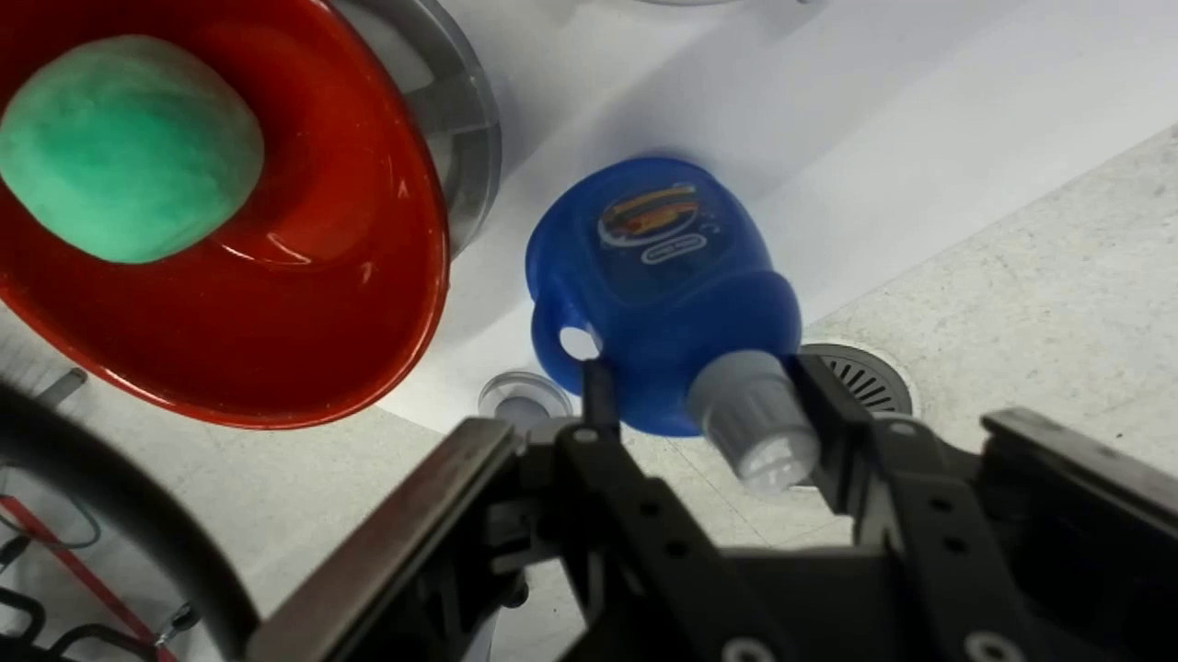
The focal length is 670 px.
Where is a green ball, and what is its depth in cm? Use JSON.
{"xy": [130, 155], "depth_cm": 18.8}
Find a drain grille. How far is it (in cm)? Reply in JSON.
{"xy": [884, 370], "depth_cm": 76.6}
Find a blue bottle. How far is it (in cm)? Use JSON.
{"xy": [664, 277], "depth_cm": 17.6}
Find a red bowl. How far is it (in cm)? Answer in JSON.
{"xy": [370, 332], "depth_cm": 23.4}
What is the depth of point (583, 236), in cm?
20.0
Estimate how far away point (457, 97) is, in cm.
21.3
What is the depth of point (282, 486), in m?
1.023
